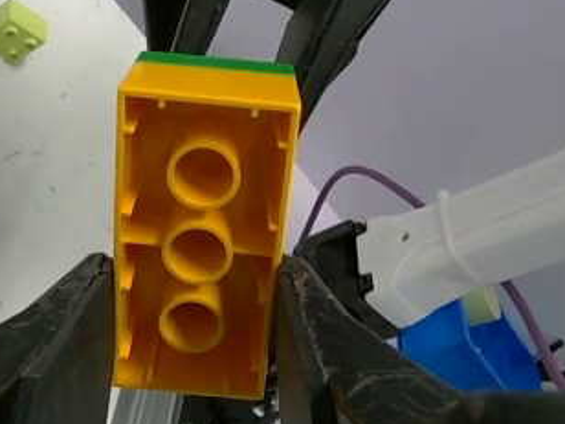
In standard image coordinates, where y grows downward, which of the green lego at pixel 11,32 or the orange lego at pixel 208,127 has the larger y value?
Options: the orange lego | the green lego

the orange lego

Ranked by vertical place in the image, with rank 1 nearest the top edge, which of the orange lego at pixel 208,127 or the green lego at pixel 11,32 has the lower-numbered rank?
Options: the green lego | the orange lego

the green lego

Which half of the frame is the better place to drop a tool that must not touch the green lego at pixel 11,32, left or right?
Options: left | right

right

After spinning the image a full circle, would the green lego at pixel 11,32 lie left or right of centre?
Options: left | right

left

